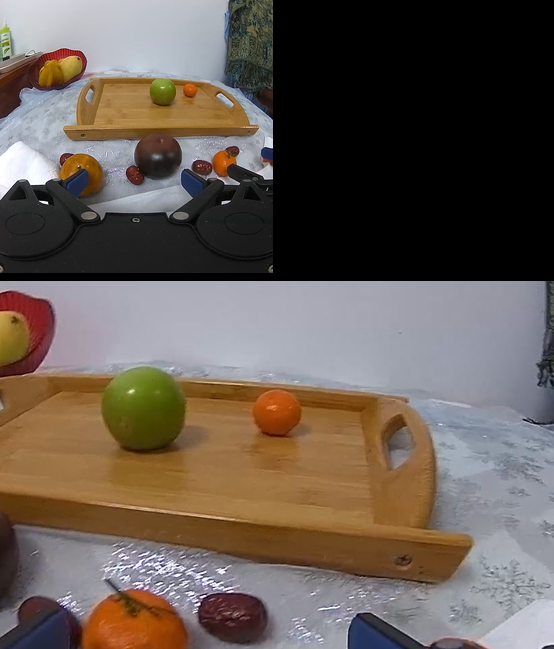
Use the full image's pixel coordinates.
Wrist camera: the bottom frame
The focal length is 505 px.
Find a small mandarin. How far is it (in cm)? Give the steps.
Position in the image: (277, 411)
Edges: (252, 413), (301, 413)
Span in the image = 301 - 252 = 49 px
True span: about 3.6 cm
Depth = focal length * true span / span in the image = 505 * 3.6 / 49 = 37.1 cm
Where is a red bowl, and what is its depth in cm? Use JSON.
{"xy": [39, 325], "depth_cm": 60.4}
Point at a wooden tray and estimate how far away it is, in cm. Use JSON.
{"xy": [284, 496], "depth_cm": 28.9}
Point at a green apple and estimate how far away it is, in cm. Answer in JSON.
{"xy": [143, 408], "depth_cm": 32.6}
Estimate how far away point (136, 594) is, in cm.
18.8
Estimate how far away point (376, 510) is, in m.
0.27
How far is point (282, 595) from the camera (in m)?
0.21
